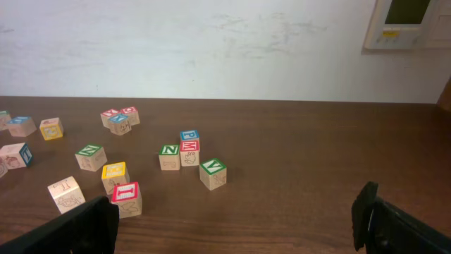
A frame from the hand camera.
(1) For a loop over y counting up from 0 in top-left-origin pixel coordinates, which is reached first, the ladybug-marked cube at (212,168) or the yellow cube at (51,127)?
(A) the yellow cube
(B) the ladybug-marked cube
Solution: (A)
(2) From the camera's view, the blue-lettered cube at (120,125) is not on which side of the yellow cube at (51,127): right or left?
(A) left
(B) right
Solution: (A)
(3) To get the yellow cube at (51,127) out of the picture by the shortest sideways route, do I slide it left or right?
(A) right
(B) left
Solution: (B)
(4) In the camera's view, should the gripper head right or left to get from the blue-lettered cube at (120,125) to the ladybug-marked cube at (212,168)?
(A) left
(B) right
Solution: (B)
